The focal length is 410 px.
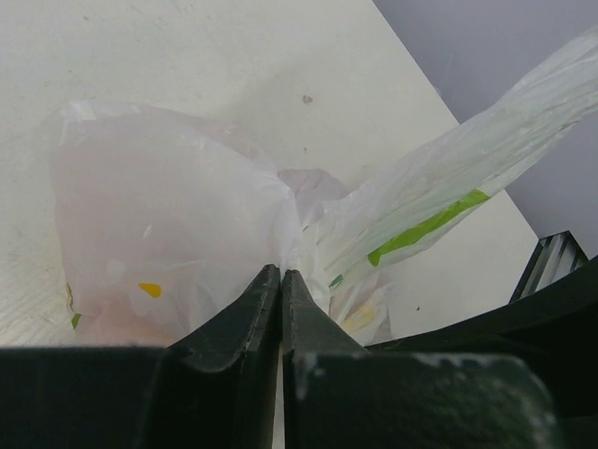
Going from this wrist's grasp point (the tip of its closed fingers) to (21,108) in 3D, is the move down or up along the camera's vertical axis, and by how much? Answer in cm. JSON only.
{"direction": "up", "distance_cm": 9.5}

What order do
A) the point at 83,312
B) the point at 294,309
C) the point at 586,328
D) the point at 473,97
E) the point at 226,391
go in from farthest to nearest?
the point at 473,97
the point at 83,312
the point at 586,328
the point at 294,309
the point at 226,391

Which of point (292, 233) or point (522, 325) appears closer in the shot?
point (522, 325)

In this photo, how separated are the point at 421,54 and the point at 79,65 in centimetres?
40.4

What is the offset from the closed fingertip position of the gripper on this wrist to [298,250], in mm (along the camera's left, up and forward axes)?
(-6, 9, 7)

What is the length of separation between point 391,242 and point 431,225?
1.7 centimetres

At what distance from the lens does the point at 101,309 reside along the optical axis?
0.240 metres

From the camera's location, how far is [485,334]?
13.7cm

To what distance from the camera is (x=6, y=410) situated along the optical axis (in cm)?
3.0

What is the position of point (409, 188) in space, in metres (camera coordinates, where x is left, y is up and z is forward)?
(-0.041, 0.013, 0.150)

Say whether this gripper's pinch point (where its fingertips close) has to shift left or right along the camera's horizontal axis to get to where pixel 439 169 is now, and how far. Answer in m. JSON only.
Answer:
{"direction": "right", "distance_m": 0.057}

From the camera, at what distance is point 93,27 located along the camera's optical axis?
0.978 feet

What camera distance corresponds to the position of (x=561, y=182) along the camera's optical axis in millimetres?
518

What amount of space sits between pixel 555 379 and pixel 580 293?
1.27 inches

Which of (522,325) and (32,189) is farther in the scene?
(32,189)

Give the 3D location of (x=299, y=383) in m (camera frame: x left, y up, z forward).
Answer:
(0.000, -0.012, 0.031)

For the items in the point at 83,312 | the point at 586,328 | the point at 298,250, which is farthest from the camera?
the point at 83,312

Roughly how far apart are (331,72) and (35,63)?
0.844ft

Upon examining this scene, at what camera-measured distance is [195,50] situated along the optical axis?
1.106ft

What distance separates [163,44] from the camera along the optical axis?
0.323 m

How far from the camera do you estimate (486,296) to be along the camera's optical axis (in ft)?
1.465

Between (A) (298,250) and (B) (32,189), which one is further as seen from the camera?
(B) (32,189)

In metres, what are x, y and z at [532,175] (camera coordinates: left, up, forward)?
(-0.308, 0.065, 0.534)

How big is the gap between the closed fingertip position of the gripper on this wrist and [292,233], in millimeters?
19

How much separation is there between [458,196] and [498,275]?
1.198ft

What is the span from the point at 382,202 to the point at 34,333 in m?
0.217

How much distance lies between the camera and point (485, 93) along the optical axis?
1.654 ft
